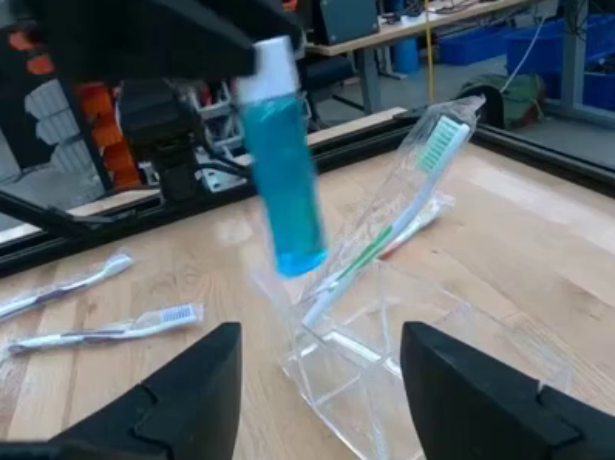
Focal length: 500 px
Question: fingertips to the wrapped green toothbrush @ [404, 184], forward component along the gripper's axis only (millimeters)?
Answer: 169mm

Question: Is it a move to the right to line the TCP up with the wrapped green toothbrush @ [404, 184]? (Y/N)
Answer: Y

